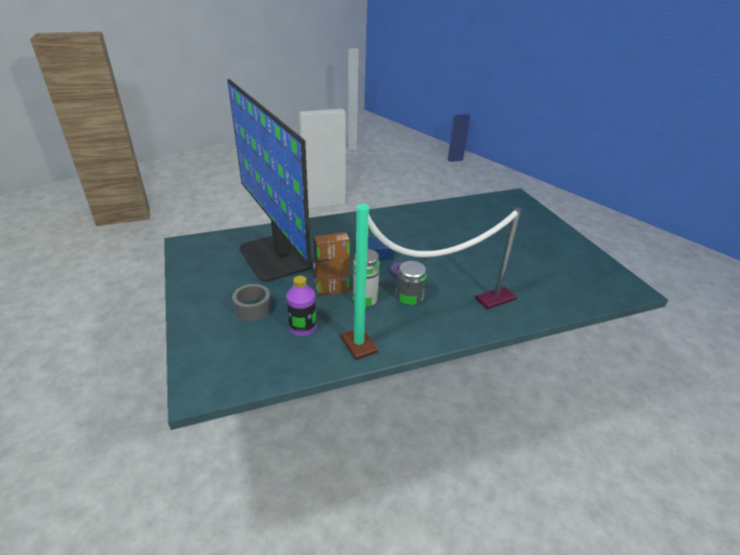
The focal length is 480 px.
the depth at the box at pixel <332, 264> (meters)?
1.28
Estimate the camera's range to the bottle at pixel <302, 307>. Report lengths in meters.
1.15
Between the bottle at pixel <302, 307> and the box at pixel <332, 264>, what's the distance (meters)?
0.18
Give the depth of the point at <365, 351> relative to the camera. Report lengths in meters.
1.15
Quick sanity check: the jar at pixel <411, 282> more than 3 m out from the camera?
no
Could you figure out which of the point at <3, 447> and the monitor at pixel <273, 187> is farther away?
point at <3, 447>
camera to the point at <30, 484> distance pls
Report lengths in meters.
1.53
